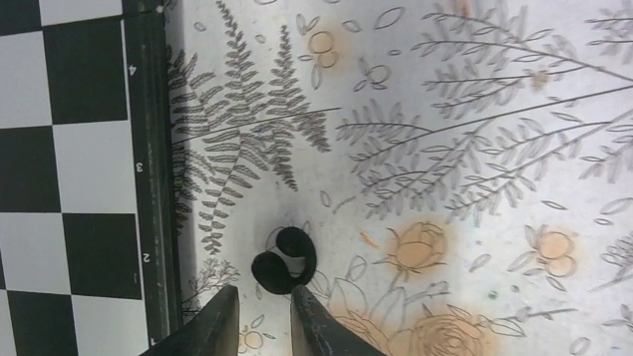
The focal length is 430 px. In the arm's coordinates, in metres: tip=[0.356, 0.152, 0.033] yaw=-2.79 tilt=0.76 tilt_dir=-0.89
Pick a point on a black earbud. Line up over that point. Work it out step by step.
Black earbud: at (269, 267)
Where the gripper would land: (284, 276)
Error right in the image ≈ -0.006 m
Error up in the image ≈ 0.004 m
Image right, in the arm's axes = (cos(yaw), sin(yaw)) = (cos(-2.79), sin(-2.79)) = (-0.939, -0.344)
Image up, in the arm's axes = (-sin(yaw), cos(yaw)) = (0.344, -0.939)
Move = error right × image right + error up × image up = -0.006 × (-0.939, -0.344) + 0.004 × (0.344, -0.939) = (0.007, -0.002) m
Goal = tip + move = (0.356, 0.152) + (0.007, -0.002) = (0.363, 0.150) m
Length of the move = √(0.007² + (-0.002)²) = 0.007 m
Lined up before the move (within 0.02 m)? 0.007 < 0.02, so yes
